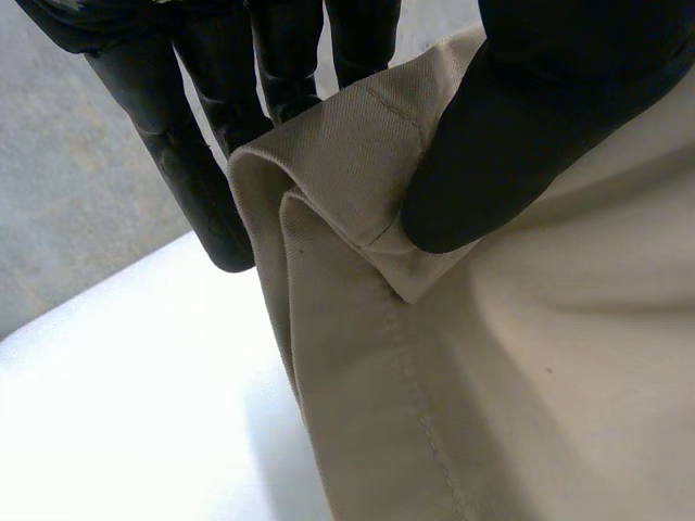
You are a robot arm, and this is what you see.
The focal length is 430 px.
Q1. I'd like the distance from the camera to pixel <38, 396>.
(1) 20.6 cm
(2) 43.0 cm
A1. (2) 43.0 cm

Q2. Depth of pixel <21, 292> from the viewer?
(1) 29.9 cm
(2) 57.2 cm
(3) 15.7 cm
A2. (2) 57.2 cm

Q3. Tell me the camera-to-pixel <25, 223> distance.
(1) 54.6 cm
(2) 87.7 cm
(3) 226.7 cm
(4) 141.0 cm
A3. (1) 54.6 cm

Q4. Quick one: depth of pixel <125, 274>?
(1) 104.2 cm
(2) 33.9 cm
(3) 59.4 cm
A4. (3) 59.4 cm

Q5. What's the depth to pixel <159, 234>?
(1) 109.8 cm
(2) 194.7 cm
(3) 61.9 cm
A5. (3) 61.9 cm

